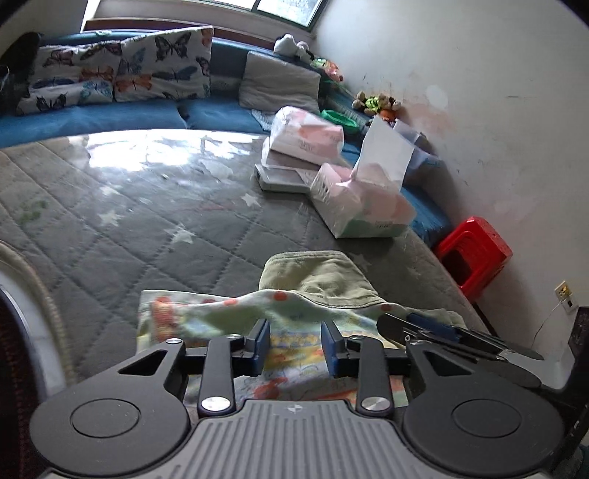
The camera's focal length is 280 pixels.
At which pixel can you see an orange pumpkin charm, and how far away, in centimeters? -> not in frame
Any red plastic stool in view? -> yes
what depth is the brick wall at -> not found
